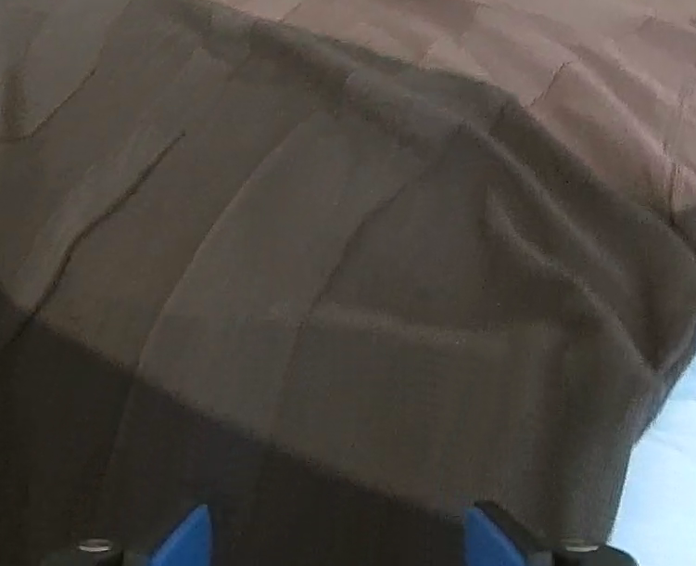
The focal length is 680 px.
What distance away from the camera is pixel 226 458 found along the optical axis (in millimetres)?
201

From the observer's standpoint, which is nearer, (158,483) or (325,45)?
(158,483)

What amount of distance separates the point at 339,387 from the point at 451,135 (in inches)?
4.74

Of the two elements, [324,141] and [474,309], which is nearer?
[474,309]

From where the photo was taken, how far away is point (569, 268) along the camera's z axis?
9.24 inches

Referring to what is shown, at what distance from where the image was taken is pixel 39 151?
11.71 inches

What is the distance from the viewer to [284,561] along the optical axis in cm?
18.2

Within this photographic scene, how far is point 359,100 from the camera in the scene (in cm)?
29.3

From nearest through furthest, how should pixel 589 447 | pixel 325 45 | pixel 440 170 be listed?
pixel 589 447 → pixel 440 170 → pixel 325 45

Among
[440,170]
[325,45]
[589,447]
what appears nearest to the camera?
[589,447]

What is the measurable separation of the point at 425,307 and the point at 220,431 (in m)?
0.08

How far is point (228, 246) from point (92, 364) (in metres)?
0.07

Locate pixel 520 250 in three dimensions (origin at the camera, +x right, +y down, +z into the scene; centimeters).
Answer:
(6.1, -1.2, 24.1)

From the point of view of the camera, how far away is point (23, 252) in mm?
258

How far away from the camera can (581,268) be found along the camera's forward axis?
234 millimetres

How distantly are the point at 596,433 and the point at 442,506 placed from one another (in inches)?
2.10

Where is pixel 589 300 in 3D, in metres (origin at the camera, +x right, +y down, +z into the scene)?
(0.082, 0.005, 0.225)

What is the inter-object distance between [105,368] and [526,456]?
5.48 inches

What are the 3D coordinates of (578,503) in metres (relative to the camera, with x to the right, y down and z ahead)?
(0.068, 0.063, 0.187)

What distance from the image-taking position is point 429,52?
1.014 feet

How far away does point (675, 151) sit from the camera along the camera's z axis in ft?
0.87

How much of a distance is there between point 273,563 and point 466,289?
0.362ft

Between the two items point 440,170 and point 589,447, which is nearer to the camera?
point 589,447
